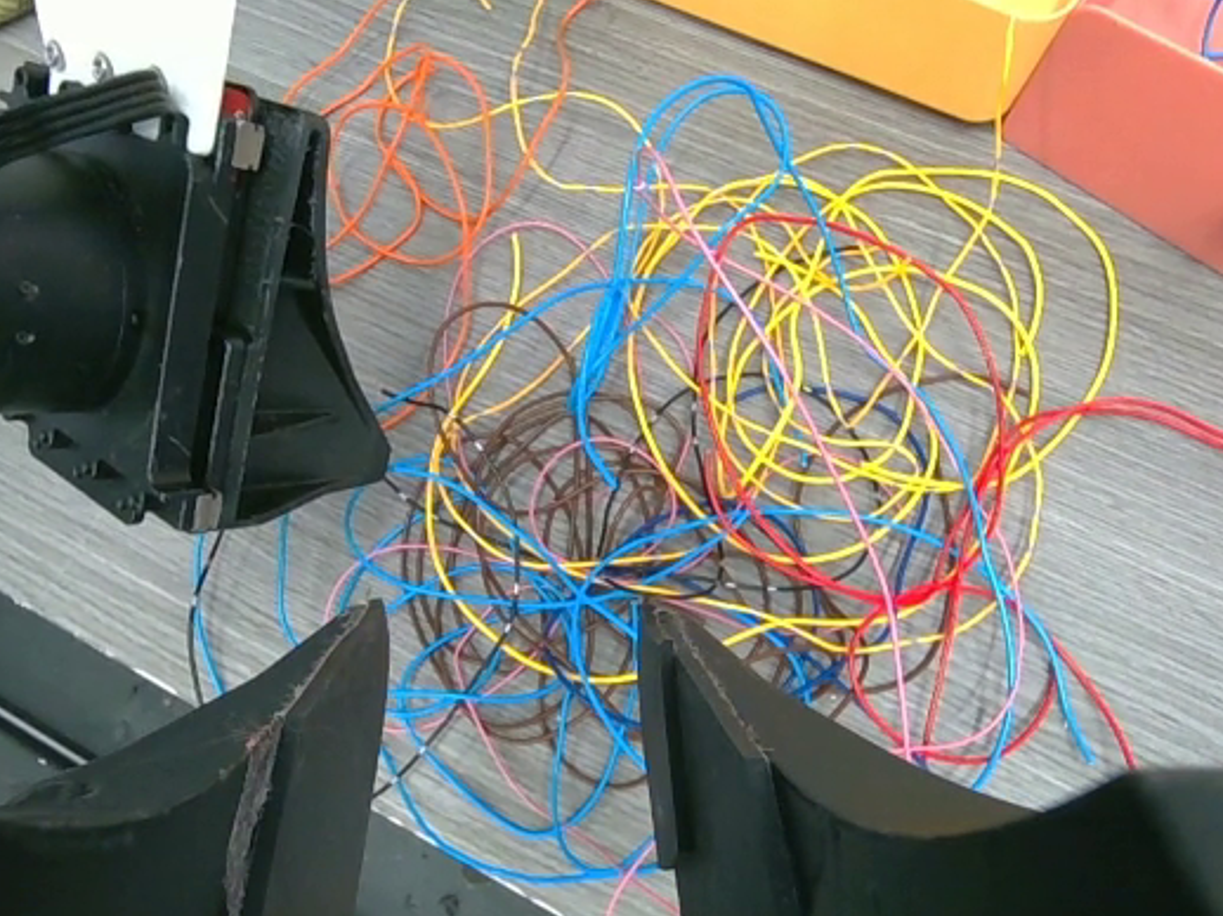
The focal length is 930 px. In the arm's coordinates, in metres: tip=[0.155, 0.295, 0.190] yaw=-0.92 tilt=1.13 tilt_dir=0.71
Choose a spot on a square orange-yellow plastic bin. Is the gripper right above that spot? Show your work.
Square orange-yellow plastic bin: pixel (914, 31)
Going straight down, the gripper lands at: (582, 705)
Offset right in the image ≈ 0.119 m
Offset up in the image ≈ 0.226 m
Image right, in the arm's axes = (cos(yaw), sin(yaw)) = (cos(-0.92), sin(-0.92)) = (0.606, -0.796)
Image up, in the arm's axes = (-sin(yaw), cos(yaw)) = (0.796, 0.606)
Move = offset right · image right + offset up · image up = 0.119 · (0.606, -0.796) + 0.226 · (0.796, 0.606) = (0.252, 0.042) m
Target = tip + move = (0.155, 0.295) + (0.252, 0.042) = (0.407, 0.337) m
Length of the move = √(0.252² + 0.042²) = 0.255 m
Lined up (within 0.02 m)? 0.255 ≥ 0.02, so no
